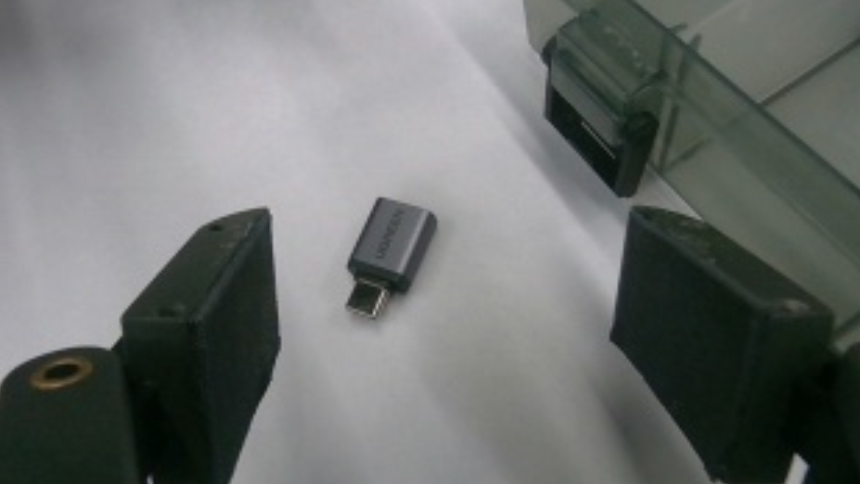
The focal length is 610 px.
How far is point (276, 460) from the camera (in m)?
0.13
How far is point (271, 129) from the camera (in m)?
0.16
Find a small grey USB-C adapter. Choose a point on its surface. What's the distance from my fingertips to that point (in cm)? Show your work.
Where the fingertips would meet: pixel (453, 299), depth ≈ 11.2 cm
Small grey USB-C adapter: pixel (399, 226), depth ≈ 13.3 cm
Ahead = object depth − fingertip depth = 13.3 − 11.2 = 2.1 cm
Right of the fingertips ≈ -1.0 cm
Down from the fingertips ≈ -1.5 cm
Straight-line distance = √(ahead² + right² + down²) = √(2.1² + (-1.0)² + (-1.5)²) = 2.8 cm
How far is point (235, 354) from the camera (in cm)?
8.0
